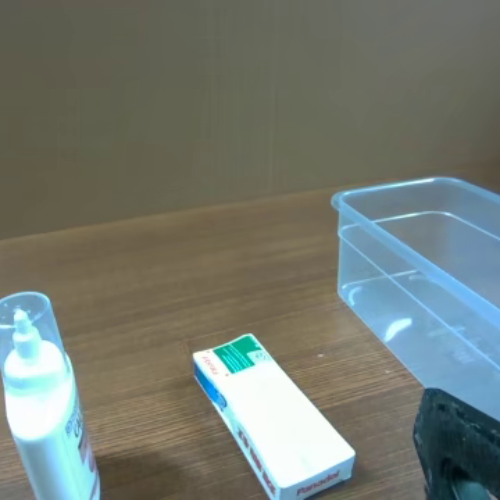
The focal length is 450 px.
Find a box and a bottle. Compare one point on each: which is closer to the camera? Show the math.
Box: pixel (272, 434), depth ≈ 26.9 cm
Bottle: pixel (45, 403), depth ≈ 19.9 cm
Compare the depths: 19.9 < 26.9
Closer to the camera: bottle
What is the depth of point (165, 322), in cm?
41.9
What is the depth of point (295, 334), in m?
0.39
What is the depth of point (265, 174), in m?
0.66
